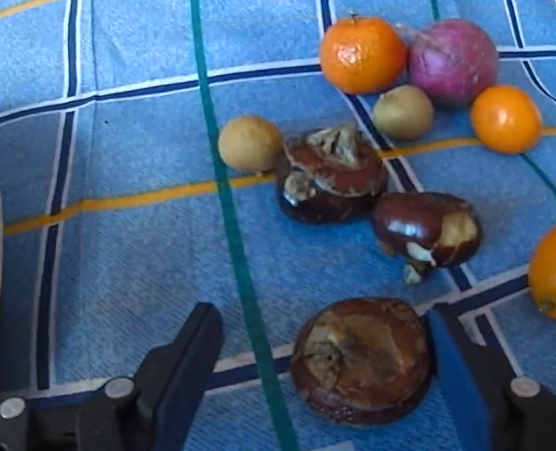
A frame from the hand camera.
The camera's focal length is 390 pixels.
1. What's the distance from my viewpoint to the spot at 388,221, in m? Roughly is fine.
0.12 m
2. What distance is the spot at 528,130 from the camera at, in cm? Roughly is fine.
16 cm
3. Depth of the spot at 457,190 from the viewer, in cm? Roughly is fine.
16 cm
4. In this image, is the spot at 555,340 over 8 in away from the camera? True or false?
false
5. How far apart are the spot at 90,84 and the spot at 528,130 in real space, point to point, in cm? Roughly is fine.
24 cm
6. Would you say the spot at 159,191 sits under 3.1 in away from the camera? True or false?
false
